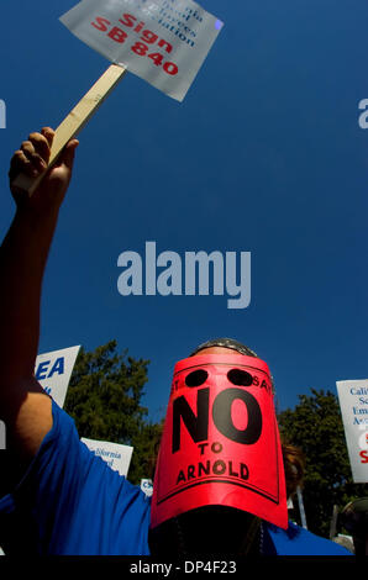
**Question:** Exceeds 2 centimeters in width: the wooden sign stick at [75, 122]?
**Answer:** yes

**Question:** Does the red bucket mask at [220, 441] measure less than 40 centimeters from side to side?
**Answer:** yes

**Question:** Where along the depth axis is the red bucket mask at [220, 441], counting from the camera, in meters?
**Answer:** about 0.976 meters

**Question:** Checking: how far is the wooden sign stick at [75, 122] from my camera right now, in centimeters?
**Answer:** about 95.8 centimeters

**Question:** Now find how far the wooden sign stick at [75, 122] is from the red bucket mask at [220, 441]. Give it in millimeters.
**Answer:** about 798 millimeters

